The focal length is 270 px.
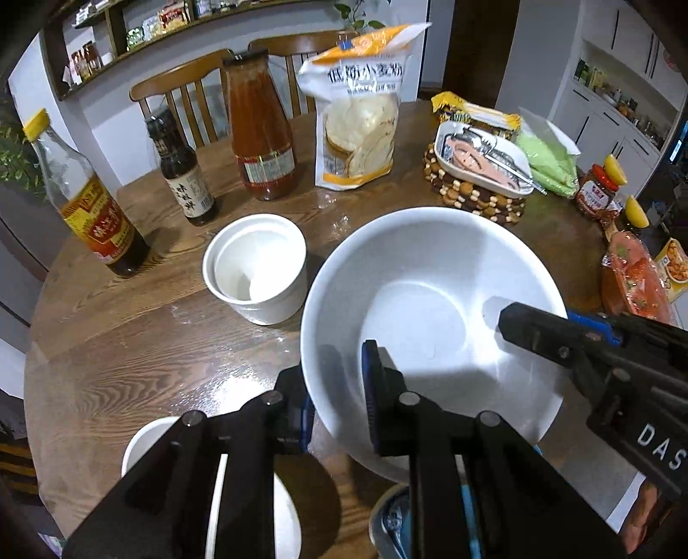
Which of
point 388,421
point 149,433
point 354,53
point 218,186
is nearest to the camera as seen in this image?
point 388,421

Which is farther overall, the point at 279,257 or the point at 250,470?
the point at 279,257

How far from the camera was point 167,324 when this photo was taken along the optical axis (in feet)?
0.716

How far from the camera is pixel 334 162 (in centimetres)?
26.9

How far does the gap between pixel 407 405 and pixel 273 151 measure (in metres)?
0.256

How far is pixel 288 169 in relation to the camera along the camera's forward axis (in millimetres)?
272

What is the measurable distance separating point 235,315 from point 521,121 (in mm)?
491

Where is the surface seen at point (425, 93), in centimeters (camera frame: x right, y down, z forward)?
(89.1, -208.3, 229.4)

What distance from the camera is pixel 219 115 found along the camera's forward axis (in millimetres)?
888

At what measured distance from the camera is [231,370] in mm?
198

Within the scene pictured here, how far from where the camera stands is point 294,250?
19.6 centimetres

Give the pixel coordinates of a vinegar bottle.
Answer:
[86, 202]

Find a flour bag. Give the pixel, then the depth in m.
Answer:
(361,116), 0.232 m

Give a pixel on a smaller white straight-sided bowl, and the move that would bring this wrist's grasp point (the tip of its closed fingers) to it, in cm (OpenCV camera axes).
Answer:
[258,271], offset (-7.8, -4.4, 10.2)

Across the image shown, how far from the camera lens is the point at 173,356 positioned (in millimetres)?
202

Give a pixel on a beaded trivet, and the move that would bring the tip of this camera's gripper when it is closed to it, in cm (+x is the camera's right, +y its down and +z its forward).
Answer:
(468, 195), offset (14.8, -13.6, 14.7)

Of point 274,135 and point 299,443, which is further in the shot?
point 274,135

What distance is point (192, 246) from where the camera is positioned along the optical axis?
0.268 m

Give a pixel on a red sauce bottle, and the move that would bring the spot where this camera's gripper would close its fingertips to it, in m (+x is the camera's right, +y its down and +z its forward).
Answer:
[262, 133], offset (-0.081, -0.180, 0.093)

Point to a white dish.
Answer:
[146,443]

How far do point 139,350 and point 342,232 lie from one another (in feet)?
0.815

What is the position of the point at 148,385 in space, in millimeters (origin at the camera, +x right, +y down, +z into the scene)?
(-187, 99, 185)

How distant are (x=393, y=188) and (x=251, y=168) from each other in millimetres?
171
